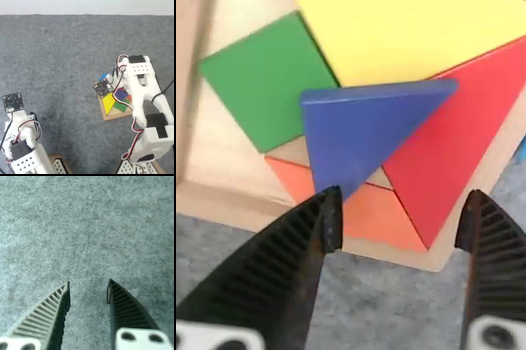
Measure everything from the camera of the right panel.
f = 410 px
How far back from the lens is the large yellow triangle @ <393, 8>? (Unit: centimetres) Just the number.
12.4

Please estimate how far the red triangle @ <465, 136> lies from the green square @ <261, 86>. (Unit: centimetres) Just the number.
7.3

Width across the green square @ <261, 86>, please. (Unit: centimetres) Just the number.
3.7

